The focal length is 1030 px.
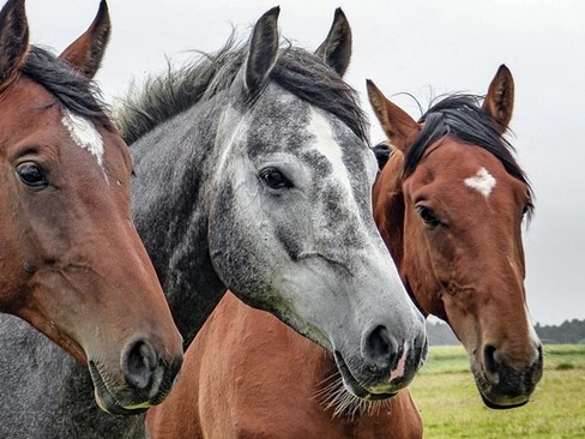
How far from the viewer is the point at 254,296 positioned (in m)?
5.11

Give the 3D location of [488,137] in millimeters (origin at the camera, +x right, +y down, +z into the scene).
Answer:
(1328, -557, 7008)

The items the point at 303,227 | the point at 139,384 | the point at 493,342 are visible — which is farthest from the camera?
the point at 493,342

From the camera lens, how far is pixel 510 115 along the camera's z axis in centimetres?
759

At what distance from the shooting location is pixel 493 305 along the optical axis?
6068 millimetres

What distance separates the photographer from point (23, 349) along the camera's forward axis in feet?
17.4

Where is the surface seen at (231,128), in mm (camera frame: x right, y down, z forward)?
(-318, -476, 5387)

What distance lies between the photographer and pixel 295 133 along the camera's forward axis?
514 cm

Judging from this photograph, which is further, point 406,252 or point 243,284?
point 406,252

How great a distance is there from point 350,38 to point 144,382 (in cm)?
316

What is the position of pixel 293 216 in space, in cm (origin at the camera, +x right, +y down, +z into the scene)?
(0, -1, 498)

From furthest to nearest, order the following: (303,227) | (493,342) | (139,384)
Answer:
1. (493,342)
2. (303,227)
3. (139,384)

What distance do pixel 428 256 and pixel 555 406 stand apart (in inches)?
586

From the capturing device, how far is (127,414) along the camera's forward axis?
407 cm

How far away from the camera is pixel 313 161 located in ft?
16.4

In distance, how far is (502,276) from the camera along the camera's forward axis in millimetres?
6137

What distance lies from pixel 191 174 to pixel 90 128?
50.4 inches

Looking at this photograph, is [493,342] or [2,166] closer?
[2,166]

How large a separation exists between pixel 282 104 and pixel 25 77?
1440mm

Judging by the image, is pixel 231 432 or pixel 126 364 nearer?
pixel 126 364

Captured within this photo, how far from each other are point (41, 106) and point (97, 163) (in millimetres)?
372

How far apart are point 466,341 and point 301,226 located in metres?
1.81

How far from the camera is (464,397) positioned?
21828 millimetres
